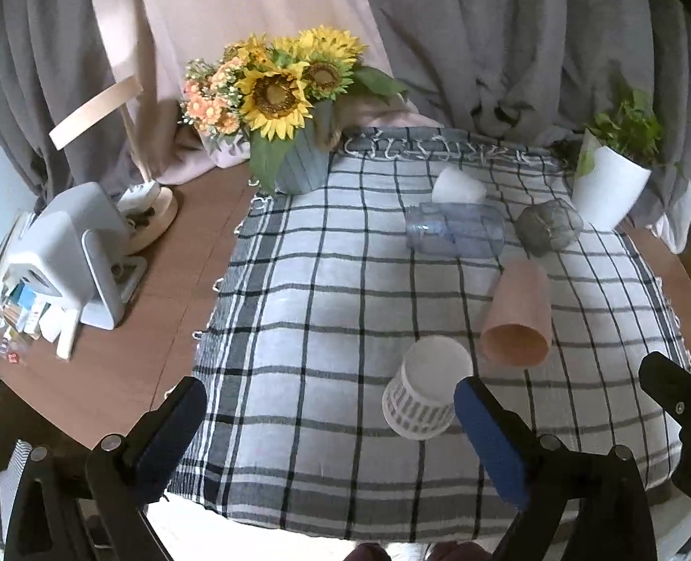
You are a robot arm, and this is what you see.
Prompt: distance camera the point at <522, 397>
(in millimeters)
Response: 260 mm.

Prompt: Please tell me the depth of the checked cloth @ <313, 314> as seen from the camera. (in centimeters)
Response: 34.6 cm.

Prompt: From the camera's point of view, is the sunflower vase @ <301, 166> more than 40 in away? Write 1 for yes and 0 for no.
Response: 0

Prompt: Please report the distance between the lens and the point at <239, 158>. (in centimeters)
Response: 60.7 cm.

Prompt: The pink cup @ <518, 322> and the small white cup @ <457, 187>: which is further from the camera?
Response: The small white cup.

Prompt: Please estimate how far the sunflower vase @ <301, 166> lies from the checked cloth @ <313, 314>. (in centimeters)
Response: 24.5 cm.

